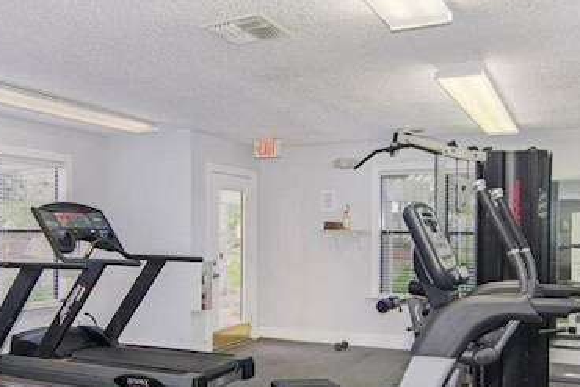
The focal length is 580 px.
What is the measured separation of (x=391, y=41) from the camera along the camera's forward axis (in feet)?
11.2

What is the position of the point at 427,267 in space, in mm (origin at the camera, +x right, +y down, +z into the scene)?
(537, 289, 2243)

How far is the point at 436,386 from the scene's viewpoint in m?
1.99

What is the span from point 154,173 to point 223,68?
2.71 meters

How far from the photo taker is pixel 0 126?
18.2 ft

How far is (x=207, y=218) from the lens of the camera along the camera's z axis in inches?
252

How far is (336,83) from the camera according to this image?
437 cm

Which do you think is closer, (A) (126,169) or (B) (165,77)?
(B) (165,77)

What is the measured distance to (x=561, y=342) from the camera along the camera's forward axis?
595cm

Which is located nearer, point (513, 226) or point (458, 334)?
point (458, 334)

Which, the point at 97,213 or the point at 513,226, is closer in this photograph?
the point at 513,226

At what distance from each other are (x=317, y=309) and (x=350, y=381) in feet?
6.27

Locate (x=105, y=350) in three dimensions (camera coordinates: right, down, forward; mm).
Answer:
(-1711, 1461, 5351)

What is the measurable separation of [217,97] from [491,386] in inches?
128

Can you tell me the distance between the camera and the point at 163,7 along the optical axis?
2928mm

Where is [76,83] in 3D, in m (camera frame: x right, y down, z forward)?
(-1.58, -0.81, 4.41)

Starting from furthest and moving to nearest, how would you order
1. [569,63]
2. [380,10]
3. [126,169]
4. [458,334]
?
[126,169] → [569,63] → [380,10] → [458,334]

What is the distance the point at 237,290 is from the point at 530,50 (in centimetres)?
457

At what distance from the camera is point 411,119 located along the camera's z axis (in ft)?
18.9

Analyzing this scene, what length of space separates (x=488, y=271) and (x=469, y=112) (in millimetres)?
1341

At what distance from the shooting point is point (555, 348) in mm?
5937

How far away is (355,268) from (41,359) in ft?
11.7

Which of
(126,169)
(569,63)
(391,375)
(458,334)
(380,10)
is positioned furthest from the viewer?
(126,169)
